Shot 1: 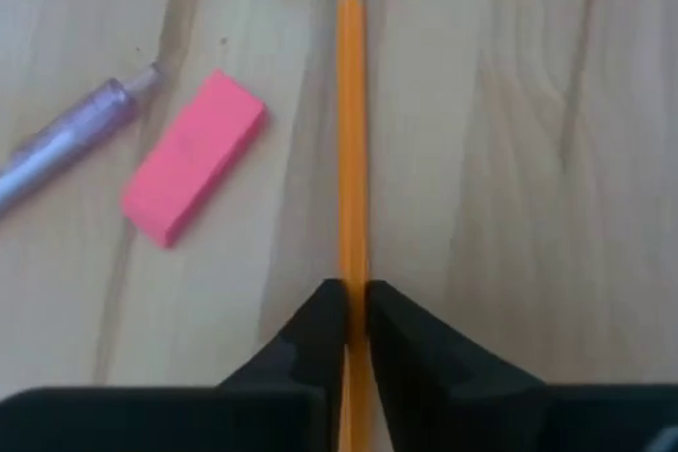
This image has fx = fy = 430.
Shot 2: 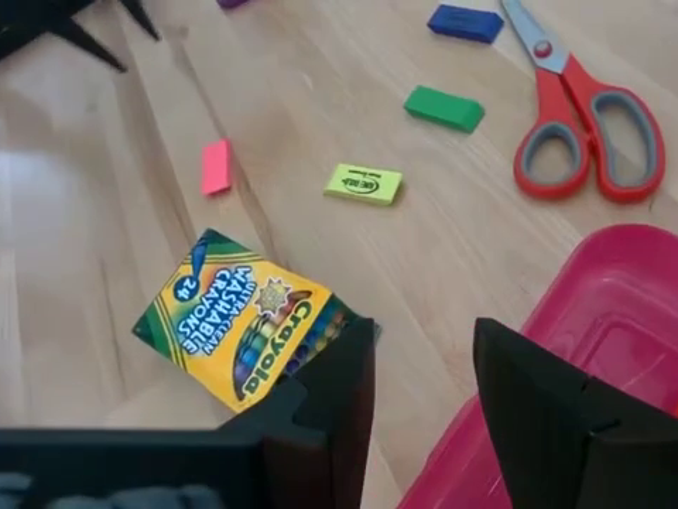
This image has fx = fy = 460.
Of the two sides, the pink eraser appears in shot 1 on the left.
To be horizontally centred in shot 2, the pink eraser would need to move right.
